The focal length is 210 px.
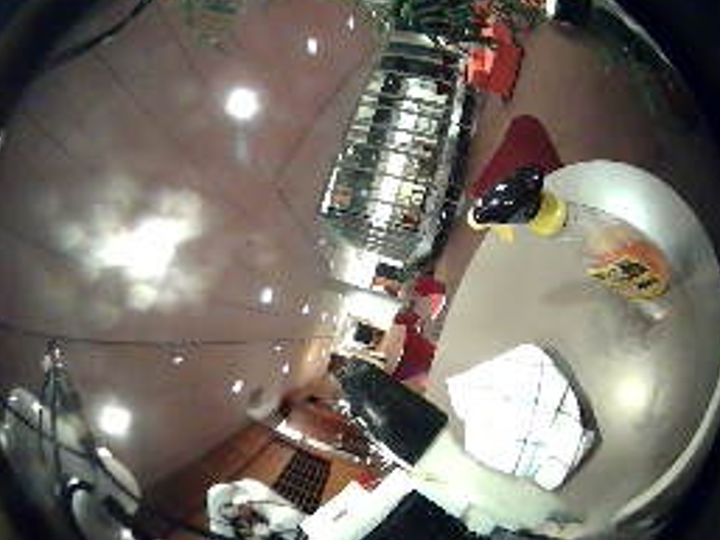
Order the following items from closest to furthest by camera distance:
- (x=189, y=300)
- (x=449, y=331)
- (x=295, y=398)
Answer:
(x=449, y=331) → (x=189, y=300) → (x=295, y=398)

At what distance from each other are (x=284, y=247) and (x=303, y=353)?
131.87 inches

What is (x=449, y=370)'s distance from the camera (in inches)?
24.80

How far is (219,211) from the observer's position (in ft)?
7.09

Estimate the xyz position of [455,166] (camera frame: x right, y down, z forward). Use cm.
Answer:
(225.0, -249.9, 460.7)

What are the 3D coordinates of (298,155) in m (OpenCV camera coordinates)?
(-1.016, -1.936, 3.289)

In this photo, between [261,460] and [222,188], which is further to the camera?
[261,460]

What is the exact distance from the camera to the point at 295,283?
434.6cm

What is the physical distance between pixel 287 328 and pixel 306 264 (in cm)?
147.5

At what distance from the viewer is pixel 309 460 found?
3132 mm

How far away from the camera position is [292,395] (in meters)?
5.42

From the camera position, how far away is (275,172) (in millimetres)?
2915

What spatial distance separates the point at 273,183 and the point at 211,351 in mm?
2547

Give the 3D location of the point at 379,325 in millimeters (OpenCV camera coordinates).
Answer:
(589, 1664, 6226)

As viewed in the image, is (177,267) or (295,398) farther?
(295,398)

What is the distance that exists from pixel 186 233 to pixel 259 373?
10.013ft

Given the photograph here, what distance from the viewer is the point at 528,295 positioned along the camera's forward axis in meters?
0.36

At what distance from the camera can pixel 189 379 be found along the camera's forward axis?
204.1 centimetres

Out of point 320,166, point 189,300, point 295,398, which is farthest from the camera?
point 295,398

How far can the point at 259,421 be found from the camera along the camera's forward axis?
388.9cm

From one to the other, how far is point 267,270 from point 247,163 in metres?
1.68

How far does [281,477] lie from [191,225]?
4028 mm

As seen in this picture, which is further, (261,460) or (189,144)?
(261,460)
